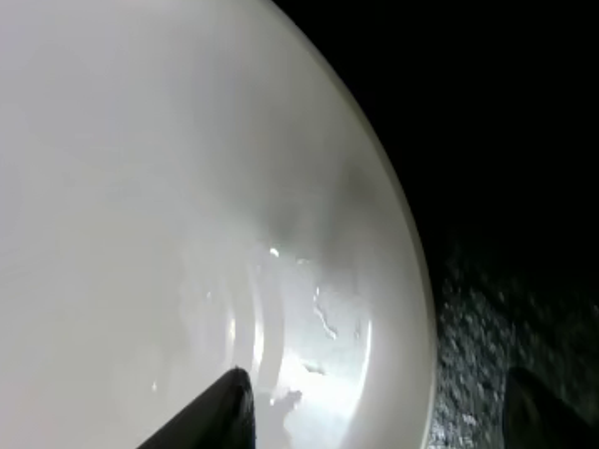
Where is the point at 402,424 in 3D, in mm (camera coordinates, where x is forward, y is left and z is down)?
(123, -24, 46)

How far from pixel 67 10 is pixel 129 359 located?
0.080 m

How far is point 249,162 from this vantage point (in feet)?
0.383

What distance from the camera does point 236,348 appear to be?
0.419 feet

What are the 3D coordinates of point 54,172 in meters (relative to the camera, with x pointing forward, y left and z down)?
(0.132, 0.055, -0.012)

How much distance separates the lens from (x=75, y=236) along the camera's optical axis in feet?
0.440

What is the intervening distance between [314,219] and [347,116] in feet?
0.075

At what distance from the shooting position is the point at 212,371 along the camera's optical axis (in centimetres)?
13.1

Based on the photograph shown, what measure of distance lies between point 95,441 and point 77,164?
0.070m

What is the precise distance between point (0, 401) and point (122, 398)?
34mm

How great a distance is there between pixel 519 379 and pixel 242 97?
7.6 cm

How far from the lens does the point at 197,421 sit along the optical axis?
75 millimetres

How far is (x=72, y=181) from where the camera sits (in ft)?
0.430

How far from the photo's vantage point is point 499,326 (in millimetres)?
120

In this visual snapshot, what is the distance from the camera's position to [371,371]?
0.396 feet

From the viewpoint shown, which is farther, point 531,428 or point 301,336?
point 301,336

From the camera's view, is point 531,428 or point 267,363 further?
point 267,363

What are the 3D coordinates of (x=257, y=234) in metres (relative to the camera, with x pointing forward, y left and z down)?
(0.121, 0.009, 0.002)

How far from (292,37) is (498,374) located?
0.290ft

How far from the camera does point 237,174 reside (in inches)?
4.66
